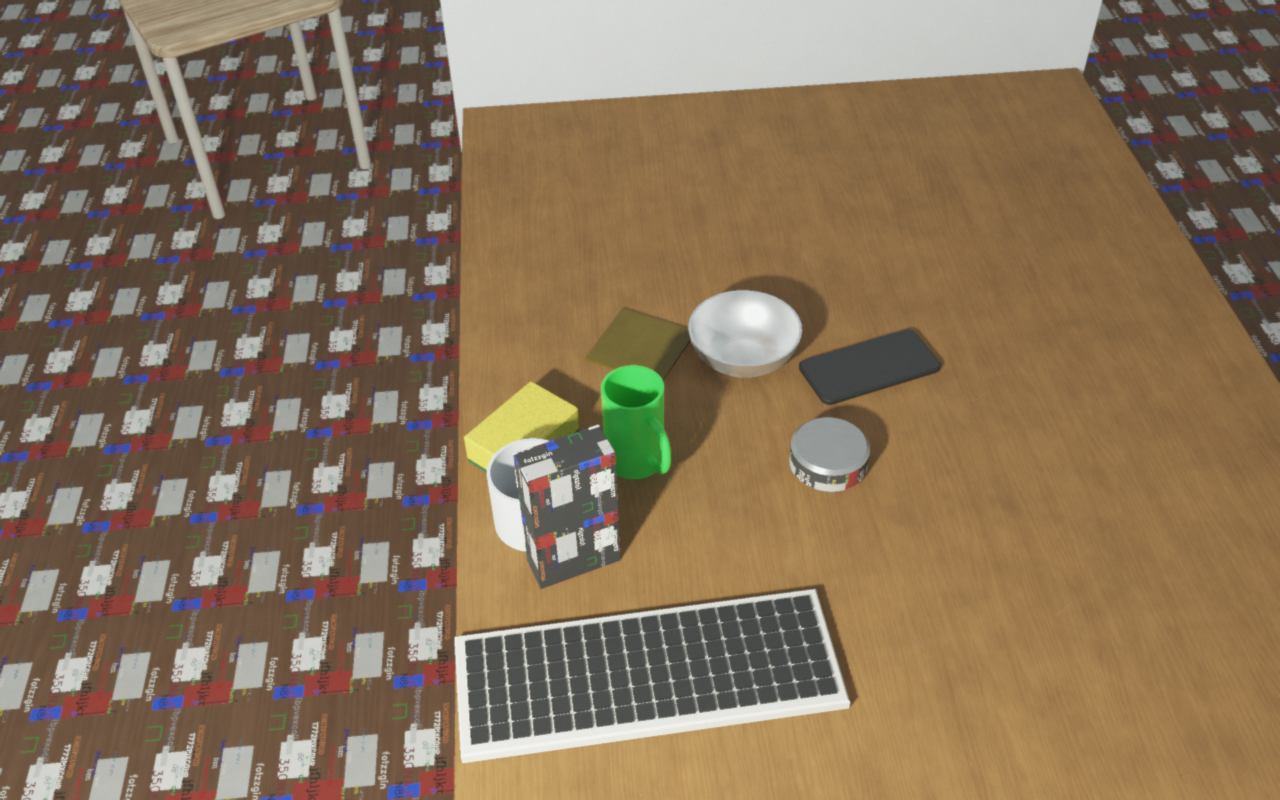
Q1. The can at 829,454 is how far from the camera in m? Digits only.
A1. 1.35

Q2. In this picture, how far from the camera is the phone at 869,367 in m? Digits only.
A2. 1.48

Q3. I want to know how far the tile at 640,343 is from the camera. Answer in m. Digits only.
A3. 1.53

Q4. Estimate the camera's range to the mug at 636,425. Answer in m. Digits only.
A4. 1.32

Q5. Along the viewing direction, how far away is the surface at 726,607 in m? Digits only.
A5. 1.24

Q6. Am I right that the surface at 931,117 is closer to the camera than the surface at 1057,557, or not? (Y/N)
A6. N

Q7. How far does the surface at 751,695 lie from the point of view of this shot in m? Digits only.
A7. 1.17

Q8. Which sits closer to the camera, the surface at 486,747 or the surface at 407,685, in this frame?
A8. surface at 486,747

